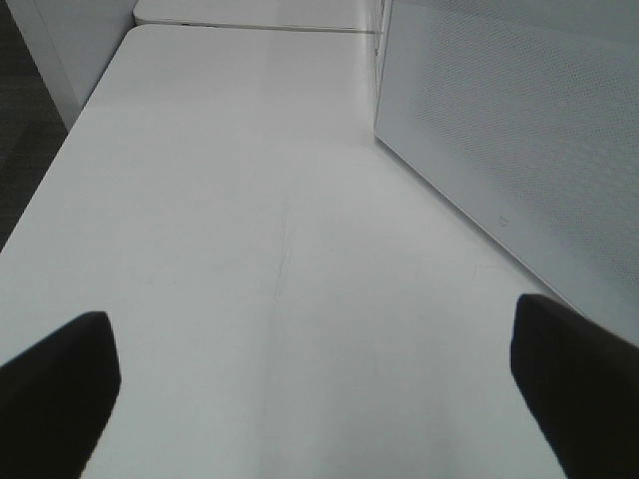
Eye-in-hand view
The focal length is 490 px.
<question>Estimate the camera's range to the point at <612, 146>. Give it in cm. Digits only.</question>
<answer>32.1</answer>
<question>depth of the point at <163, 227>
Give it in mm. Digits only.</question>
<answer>484</answer>
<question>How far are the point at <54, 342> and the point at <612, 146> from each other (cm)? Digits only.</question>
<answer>33.6</answer>
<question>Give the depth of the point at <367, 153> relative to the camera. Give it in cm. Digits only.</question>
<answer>56.2</answer>
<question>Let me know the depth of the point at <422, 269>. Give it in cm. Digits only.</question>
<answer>44.9</answer>
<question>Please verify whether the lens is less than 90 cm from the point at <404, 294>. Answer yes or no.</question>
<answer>yes</answer>
